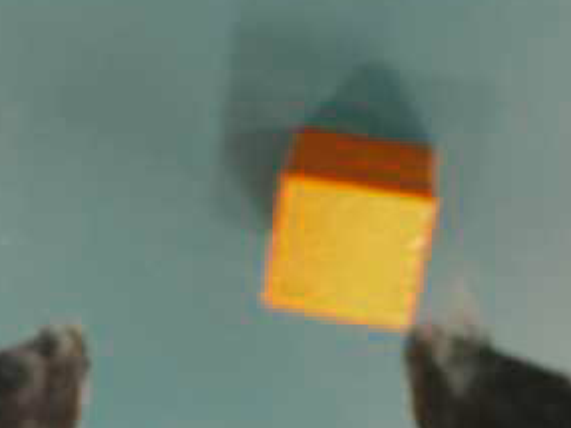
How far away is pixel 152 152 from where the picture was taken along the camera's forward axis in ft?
0.74

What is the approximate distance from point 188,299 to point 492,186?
58 millimetres

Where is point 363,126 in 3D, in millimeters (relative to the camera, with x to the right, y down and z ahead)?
(13, -15, 220)

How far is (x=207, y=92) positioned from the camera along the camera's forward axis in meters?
0.22

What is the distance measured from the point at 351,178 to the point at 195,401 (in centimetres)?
6.3

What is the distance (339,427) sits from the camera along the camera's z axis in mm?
241

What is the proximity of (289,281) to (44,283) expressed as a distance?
0.178 ft

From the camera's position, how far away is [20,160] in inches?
9.02

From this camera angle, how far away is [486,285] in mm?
227

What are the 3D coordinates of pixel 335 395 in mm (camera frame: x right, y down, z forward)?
(9, 34, 239)

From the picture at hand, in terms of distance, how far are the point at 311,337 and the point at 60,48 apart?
0.221 feet

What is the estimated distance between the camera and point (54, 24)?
0.22m

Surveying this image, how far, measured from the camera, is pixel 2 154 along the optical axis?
22.9cm

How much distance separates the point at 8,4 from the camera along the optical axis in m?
0.22

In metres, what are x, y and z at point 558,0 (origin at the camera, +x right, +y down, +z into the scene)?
(0.043, -0.034, 0.209)

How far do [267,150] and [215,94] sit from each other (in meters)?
0.01

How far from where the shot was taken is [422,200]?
0.20 meters
